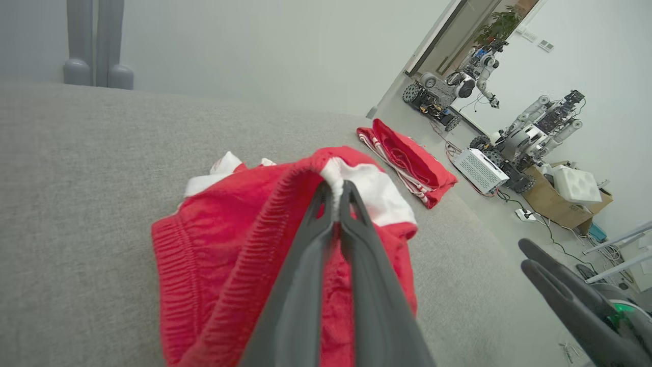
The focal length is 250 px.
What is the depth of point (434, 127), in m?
2.626
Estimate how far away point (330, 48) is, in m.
0.761
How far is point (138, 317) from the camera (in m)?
0.132
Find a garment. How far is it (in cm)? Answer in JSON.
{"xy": [426, 179], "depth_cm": 40.3}
